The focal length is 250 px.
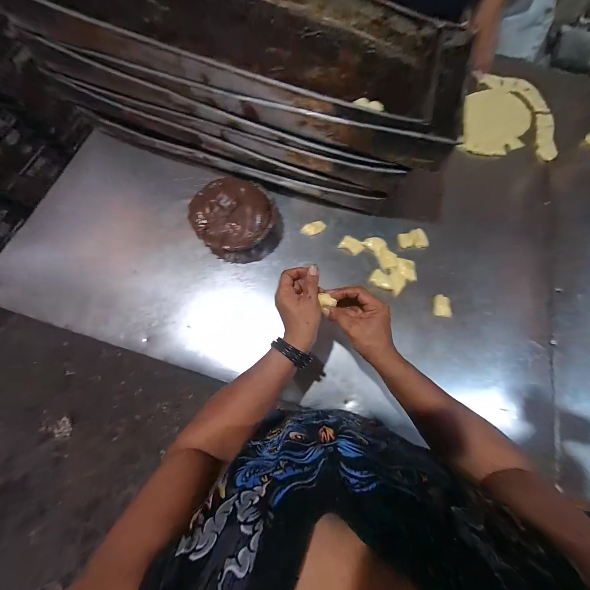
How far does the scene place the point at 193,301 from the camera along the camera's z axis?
54.7 cm

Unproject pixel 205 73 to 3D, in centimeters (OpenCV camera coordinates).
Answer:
(-15.0, -37.2, 42.2)

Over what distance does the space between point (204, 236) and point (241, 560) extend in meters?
0.49

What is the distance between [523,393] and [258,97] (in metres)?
0.74

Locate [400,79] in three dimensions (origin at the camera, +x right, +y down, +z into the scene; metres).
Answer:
(0.232, -0.473, 0.551)

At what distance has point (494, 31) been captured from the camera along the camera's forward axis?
2.248 feet

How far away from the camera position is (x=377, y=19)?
552 mm

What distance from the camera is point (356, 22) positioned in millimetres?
559

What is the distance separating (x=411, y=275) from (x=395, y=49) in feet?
1.61

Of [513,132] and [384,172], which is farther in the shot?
[513,132]

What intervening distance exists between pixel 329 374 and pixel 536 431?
15.65 inches

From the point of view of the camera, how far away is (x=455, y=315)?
21.43 inches

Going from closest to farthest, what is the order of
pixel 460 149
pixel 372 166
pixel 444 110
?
pixel 372 166
pixel 444 110
pixel 460 149

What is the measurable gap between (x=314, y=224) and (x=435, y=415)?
43.6 centimetres

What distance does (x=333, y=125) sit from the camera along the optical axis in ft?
1.42

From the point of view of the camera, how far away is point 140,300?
537 mm

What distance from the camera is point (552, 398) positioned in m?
0.49

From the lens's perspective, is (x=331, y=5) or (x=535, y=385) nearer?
(x=535, y=385)

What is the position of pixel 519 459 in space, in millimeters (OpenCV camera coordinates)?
(274, 200, 307)

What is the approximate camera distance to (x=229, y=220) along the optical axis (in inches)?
20.58

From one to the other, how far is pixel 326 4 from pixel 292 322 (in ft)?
2.36

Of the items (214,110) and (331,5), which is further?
(331,5)

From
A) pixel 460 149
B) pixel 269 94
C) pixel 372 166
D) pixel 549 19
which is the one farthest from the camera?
pixel 549 19
